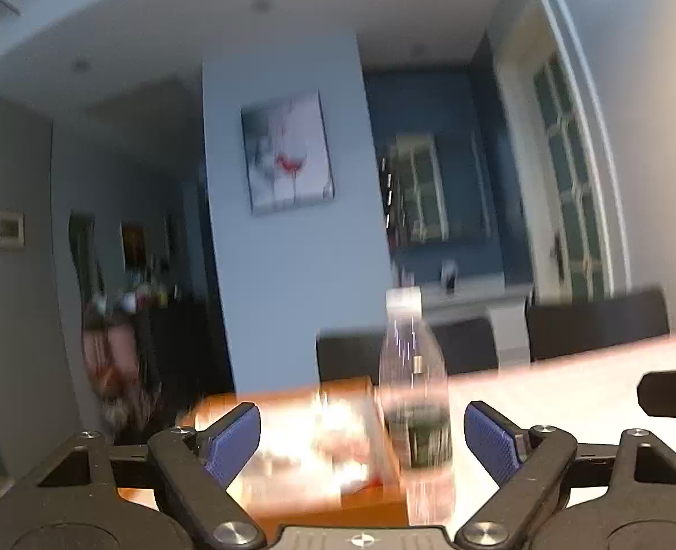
Q: Of the surface at (197, 238) and the surface at (590, 172), which is a longer way from the camera?
A: The surface at (197, 238).
Q: Does the surface at (264, 369) sit beyond the 5.4 m mark from the camera?
A: No.
Q: Please report the distance between the lens and the surface at (438, 111).
A: 2.65 m.
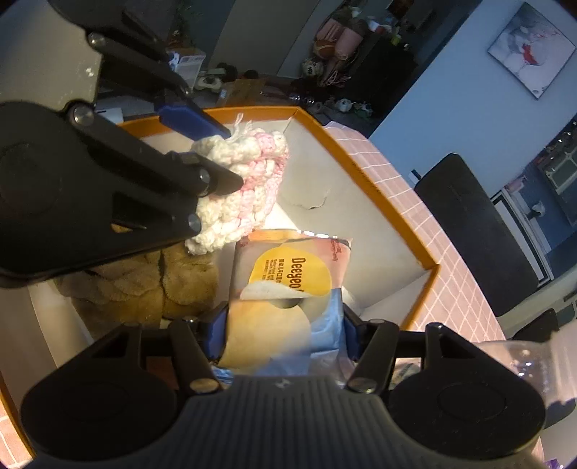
Q: Of the surface at (329, 216) and the surface at (415, 117), which is a longer way from the camera?
A: The surface at (415, 117).
Q: Does the surface at (273, 102) sit beyond the 1 m mark from the camera?
A: Yes.
Q: Please report the distance between the lens and the surface at (282, 271).
A: 0.13 m.
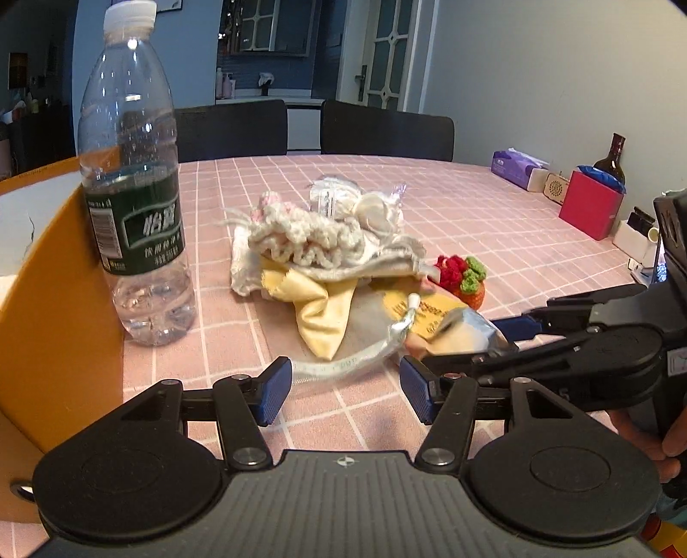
Q: Of the surface at (206, 405) and the surface at (157, 182), which is a longer way from the camera?
A: The surface at (157, 182).
Q: Does the surface at (529, 92) sit beyond the 0.4 m mark from the camera?
A: Yes.
Q: Please report the distance between the lens and the surface at (217, 366).
A: 0.19 m.
